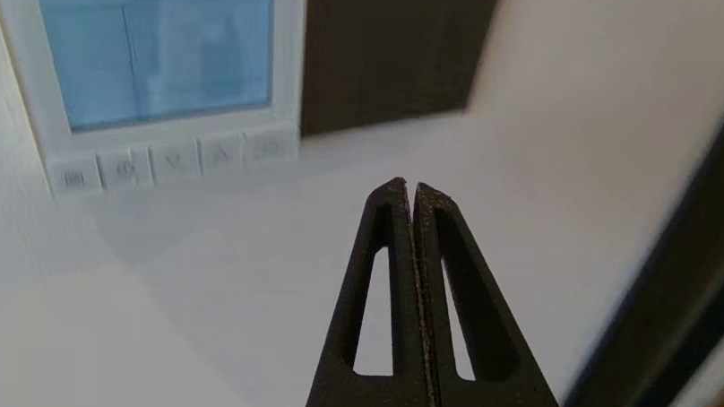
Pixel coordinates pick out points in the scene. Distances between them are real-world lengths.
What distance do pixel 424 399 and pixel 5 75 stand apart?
0.167 metres

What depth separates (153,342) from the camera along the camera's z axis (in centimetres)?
27.7

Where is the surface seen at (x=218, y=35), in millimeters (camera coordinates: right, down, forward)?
(-44, -52, 182)

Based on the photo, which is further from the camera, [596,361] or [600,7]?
[596,361]

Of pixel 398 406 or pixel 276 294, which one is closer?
pixel 398 406

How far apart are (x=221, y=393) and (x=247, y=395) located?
0.019 metres

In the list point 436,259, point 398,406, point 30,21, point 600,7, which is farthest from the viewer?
point 600,7

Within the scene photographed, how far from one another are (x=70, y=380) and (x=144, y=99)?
6.15 inches

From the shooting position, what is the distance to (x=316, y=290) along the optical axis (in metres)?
0.308

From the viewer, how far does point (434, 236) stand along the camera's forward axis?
0.110 meters

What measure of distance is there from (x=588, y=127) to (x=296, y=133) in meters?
0.187

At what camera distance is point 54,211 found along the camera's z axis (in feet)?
0.699

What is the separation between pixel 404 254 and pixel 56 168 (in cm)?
13.2

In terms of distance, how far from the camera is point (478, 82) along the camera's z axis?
10.49 inches

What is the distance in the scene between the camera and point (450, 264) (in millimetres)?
115

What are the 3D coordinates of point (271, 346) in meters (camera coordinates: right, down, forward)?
(-0.049, 0.079, 0.319)

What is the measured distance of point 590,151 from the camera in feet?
1.116

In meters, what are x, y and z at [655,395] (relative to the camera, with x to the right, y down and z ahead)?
(0.406, 0.265, 0.788)

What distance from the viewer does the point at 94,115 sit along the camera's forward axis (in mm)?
181

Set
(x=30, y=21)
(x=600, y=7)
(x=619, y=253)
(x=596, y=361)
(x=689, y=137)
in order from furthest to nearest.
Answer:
1. (x=596, y=361)
2. (x=619, y=253)
3. (x=689, y=137)
4. (x=600, y=7)
5. (x=30, y=21)

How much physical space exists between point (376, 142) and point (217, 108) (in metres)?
0.085

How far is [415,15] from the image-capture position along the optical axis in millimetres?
215

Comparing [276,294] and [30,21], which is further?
[276,294]
